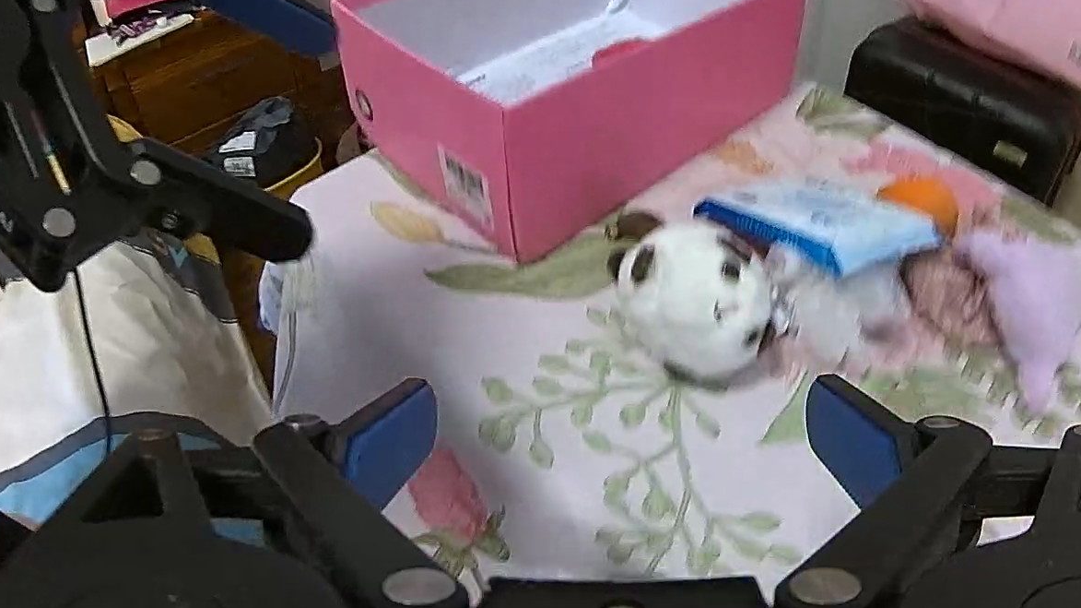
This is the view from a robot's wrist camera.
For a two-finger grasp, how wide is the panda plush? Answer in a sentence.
The panda plush is approximately 3.2 inches in width.

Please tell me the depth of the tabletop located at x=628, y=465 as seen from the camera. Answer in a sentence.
The estimated depth of the tabletop from the camera is 12.0 inches.

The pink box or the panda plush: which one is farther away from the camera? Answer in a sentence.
Of the two, the pink box and the panda plush, the farther is the pink box.

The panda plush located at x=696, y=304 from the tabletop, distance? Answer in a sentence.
The direct distance between the panda plush and the tabletop works out to 3.2 inches.

